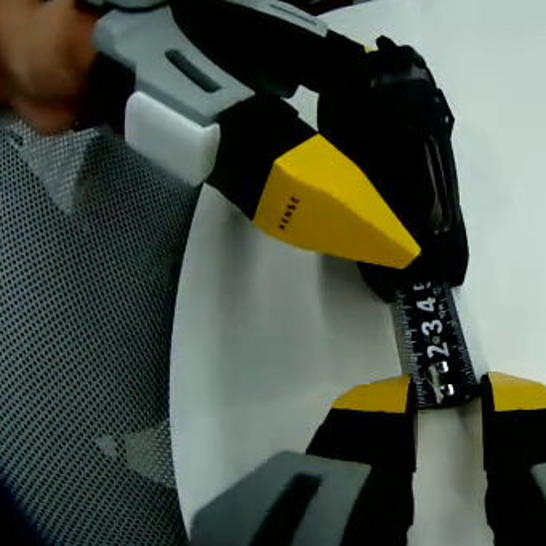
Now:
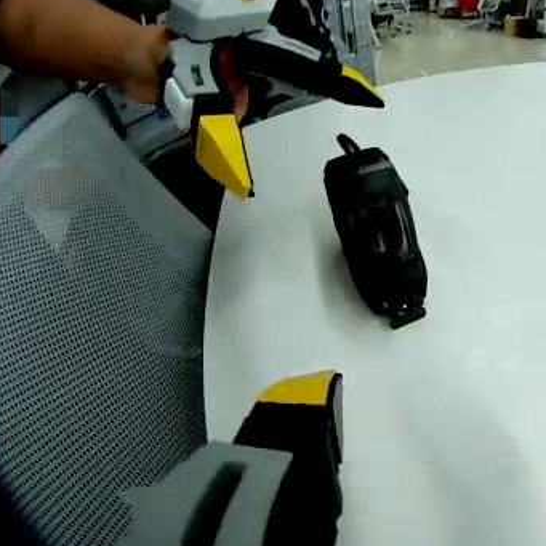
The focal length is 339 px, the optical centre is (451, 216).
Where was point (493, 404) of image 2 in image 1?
hidden
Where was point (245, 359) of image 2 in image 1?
[218, 332]
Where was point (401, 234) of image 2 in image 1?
[432, 192]
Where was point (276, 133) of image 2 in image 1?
hidden
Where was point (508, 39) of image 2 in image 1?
out of view
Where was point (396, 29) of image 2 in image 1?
out of view
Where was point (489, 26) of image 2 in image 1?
out of view
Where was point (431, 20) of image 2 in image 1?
out of view
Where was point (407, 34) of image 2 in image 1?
out of view
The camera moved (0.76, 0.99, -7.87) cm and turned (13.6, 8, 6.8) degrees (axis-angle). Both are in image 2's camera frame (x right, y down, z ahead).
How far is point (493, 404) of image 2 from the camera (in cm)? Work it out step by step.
In image 1: hidden, so can't triangulate
Estimated depth ≈ 16.3 cm
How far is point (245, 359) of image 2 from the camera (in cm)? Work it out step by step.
In image 1: (218, 332)
Lens distortion: too large to triangulate
Estimated depth ≈ 18.0 cm
